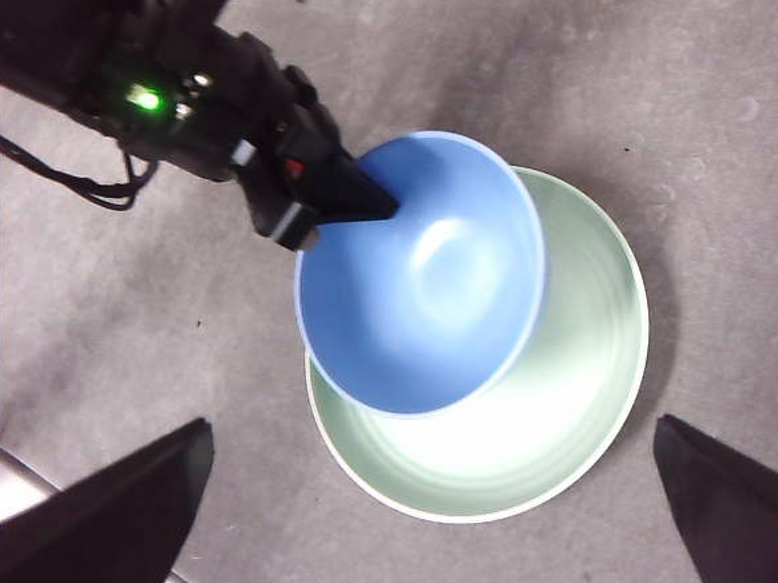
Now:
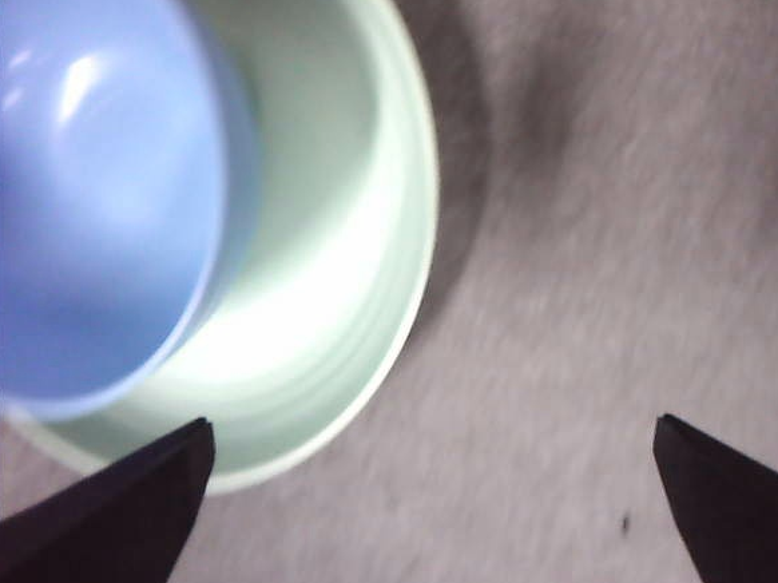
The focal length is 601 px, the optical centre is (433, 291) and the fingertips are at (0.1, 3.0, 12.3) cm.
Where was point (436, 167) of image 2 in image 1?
[647, 334]
